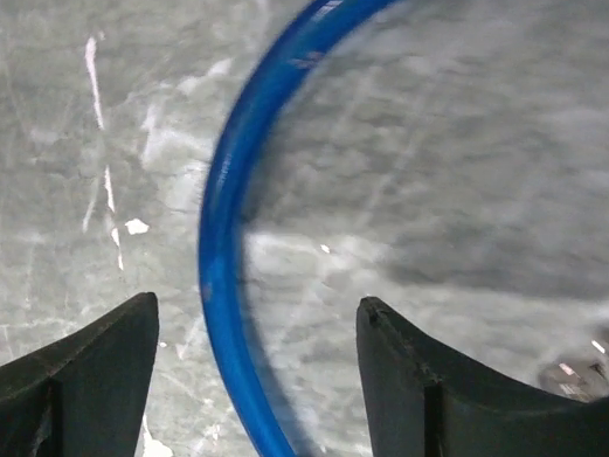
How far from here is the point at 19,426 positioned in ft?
0.21

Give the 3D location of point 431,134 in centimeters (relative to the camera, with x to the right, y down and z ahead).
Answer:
(3.4, -2.5, 13.8)

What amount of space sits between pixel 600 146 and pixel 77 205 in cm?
16.3

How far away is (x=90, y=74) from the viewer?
0.15m

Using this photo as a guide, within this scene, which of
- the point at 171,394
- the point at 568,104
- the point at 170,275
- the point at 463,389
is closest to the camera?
the point at 463,389

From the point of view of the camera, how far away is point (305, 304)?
0.574ft

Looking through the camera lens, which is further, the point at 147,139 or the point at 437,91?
the point at 147,139

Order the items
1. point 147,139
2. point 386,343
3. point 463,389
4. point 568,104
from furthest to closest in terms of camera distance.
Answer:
point 147,139
point 568,104
point 386,343
point 463,389

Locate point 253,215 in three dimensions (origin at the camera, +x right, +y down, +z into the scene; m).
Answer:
(-0.017, -0.004, 0.163)

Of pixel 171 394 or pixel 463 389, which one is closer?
pixel 463 389

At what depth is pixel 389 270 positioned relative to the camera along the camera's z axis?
0.528 ft

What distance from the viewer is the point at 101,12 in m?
0.14

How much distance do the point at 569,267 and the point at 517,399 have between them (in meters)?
0.09

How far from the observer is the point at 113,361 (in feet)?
0.34

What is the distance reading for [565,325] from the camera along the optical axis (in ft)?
0.51

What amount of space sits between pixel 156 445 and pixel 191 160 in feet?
0.50

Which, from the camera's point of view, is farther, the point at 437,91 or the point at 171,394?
the point at 171,394

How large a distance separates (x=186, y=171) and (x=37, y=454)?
0.341 ft

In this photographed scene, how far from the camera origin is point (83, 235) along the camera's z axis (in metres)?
0.18

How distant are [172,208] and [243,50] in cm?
5.9

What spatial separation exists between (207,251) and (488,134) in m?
0.09

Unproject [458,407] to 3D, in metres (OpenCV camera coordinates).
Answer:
(0.020, 0.023, 0.066)

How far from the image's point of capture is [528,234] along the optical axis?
14.5cm
